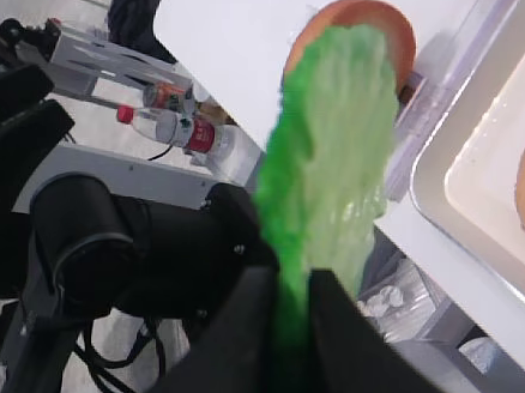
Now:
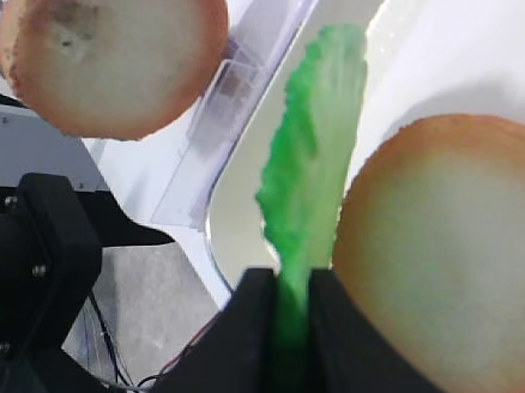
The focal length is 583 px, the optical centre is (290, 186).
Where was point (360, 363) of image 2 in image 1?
on the gripper
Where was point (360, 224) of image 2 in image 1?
out of view
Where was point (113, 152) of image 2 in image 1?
hidden
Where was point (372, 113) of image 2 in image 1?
out of view
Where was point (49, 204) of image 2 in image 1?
[240, 203]
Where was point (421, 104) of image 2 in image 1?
out of view
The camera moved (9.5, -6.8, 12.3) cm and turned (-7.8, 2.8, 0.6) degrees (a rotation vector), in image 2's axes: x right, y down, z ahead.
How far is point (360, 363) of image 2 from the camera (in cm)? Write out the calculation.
In image 1: it moves with the camera, so can't triangulate
Estimated depth: about 8.1 cm
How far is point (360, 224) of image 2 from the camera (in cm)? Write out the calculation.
In image 1: out of view, so can't triangulate
Estimated depth: about 20.4 cm
